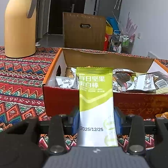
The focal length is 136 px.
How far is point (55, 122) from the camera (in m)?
0.089
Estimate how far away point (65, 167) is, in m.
0.046
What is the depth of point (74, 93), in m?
0.220
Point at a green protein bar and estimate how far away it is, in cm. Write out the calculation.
Location: (95, 100)
Edges: (79, 107), (113, 106)
Apparent size = sqrt((113 - 79)^2 + (107 - 106)^2) = 34 px
Real size ≈ 3.8 cm
Depth = focal length * real size / apparent size = 136 * 3.8 / 34 = 15.2 cm
